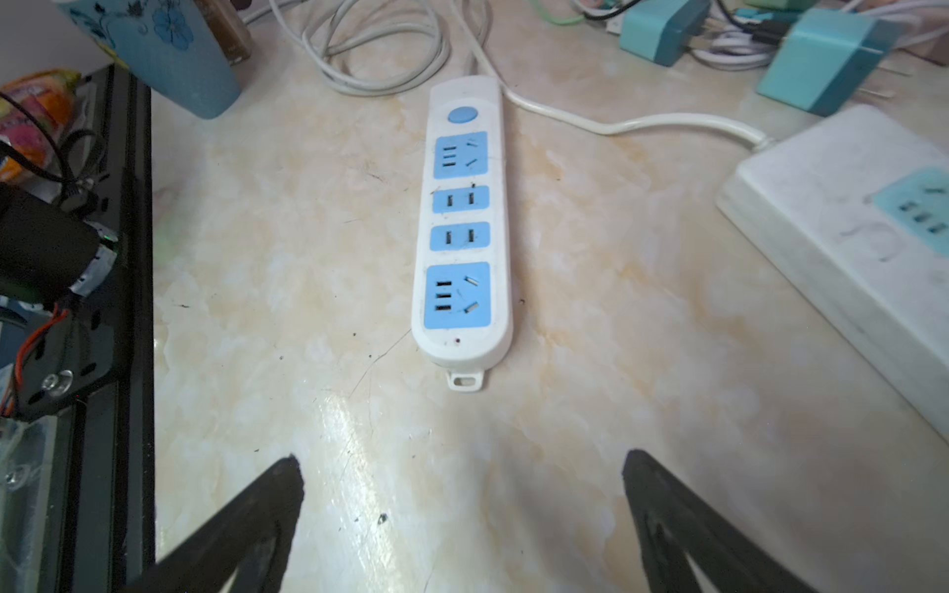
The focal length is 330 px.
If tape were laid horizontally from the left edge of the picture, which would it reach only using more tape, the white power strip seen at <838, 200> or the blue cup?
the white power strip
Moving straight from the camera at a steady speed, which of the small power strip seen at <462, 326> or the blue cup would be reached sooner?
the small power strip
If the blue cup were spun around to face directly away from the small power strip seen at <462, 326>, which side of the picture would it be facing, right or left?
left
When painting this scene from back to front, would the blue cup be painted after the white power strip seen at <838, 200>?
no
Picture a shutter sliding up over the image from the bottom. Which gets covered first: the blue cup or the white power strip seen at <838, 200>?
the white power strip
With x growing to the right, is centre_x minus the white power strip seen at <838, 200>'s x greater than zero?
no
